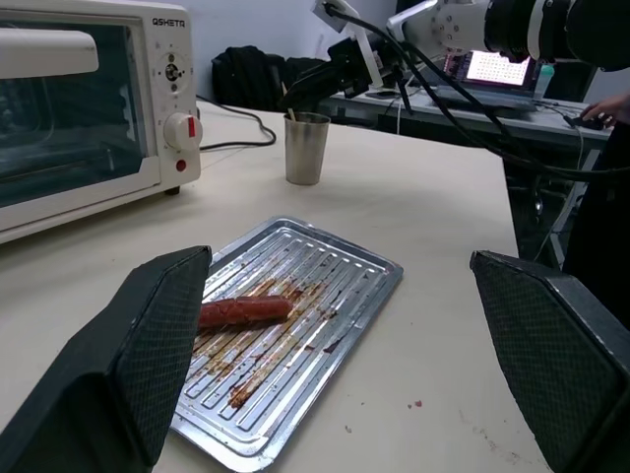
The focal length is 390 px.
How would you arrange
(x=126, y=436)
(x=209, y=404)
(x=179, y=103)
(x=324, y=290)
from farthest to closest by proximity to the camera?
1. (x=179, y=103)
2. (x=324, y=290)
3. (x=209, y=404)
4. (x=126, y=436)

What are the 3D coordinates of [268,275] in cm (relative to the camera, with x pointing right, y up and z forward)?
(-3.9, -3.2, 32.8)

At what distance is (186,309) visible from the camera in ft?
0.280

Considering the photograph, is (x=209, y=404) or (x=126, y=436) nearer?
(x=126, y=436)

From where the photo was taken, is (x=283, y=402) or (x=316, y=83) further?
(x=316, y=83)

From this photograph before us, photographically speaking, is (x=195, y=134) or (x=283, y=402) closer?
(x=283, y=402)

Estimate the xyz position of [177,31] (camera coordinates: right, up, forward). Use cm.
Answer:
(-13.0, 19.7, 36.5)

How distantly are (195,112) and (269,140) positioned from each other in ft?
1.010

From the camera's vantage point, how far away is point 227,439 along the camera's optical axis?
0.650ft

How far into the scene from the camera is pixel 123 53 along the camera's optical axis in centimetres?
33.8

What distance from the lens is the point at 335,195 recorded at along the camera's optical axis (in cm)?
50.7

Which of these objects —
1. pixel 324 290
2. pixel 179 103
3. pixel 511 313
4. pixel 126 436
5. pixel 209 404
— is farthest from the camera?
pixel 179 103

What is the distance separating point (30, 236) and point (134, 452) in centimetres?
38.4

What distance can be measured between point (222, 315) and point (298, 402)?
0.262 ft

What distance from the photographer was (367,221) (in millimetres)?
444

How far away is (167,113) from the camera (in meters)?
0.392

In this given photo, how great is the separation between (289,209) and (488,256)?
0.371m

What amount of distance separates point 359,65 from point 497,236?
0.810 ft

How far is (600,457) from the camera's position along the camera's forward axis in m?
0.061

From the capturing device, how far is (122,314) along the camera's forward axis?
0.214ft

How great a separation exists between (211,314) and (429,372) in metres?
0.152

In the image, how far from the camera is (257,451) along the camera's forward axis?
0.193 m

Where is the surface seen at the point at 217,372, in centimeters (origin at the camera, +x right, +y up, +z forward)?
(-6.0, -8.3, 23.7)
